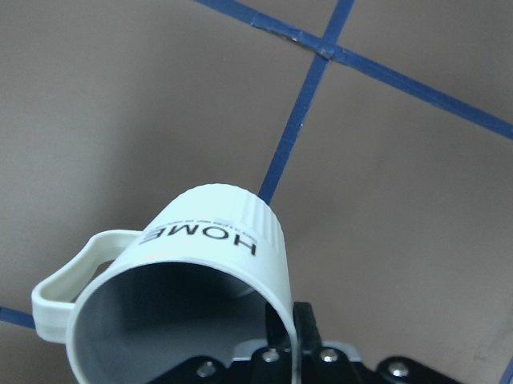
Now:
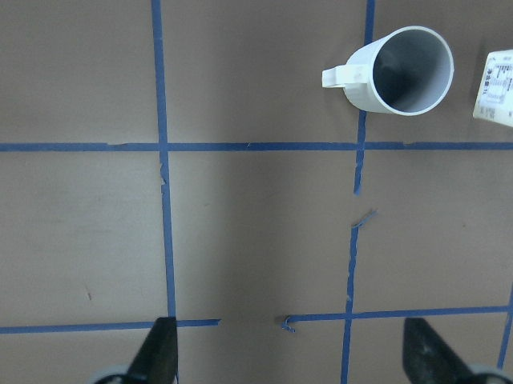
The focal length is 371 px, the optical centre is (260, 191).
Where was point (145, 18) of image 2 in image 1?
out of view
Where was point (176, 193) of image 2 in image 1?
out of view
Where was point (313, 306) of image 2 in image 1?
out of view
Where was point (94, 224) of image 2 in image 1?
out of view
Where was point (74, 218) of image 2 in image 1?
out of view
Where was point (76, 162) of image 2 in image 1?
out of view
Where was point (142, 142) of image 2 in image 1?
out of view
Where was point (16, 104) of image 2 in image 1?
out of view
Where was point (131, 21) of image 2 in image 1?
out of view
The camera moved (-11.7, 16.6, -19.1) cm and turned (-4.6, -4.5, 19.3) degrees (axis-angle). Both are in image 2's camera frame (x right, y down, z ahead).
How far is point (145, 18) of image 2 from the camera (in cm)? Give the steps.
Match in image 1: out of view, so can't triangulate
Depth ≈ 40.8 cm
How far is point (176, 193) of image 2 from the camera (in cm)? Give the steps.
Match in image 1: out of view, so can't triangulate
Depth ≈ 45.7 cm
